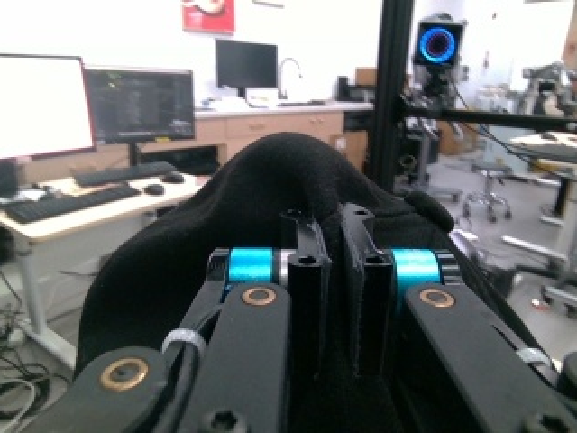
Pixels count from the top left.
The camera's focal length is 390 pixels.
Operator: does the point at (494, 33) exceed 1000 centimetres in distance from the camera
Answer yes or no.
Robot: No
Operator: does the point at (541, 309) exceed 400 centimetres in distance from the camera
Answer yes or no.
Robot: No
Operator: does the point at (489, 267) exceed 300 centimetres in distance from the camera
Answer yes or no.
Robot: No
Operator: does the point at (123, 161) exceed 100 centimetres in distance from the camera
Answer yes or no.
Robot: Yes
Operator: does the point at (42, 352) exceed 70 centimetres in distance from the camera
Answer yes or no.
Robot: Yes
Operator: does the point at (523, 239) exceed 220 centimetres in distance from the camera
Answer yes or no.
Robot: Yes
